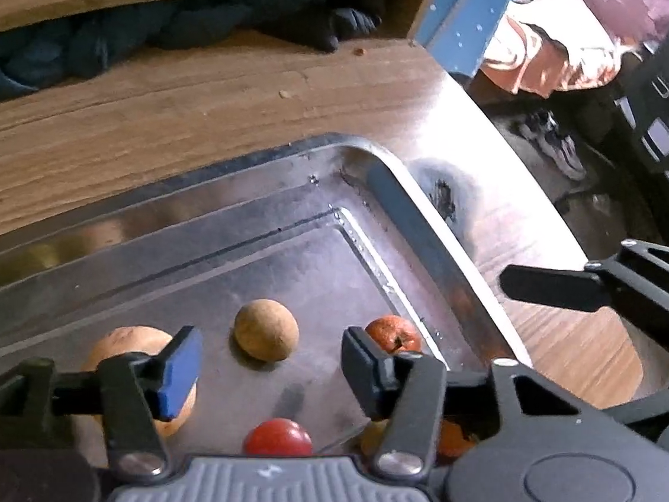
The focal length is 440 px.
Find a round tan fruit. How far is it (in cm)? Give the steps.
Position in the image: (265, 328)
Opposite edges: (240, 309), (292, 351)
Span in pixels = √((292 − 240)² + (351 − 309)²) = 67 px
Real span ≈ 3.0 cm
Distance from the camera = focal length × real span ÷ span in pixels = 440 × 3.0 ÷ 67 = 19.7 cm
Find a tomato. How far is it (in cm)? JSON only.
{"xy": [278, 435], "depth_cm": 16.2}
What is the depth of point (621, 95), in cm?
114.7
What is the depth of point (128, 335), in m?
0.158
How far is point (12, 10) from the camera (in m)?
0.201
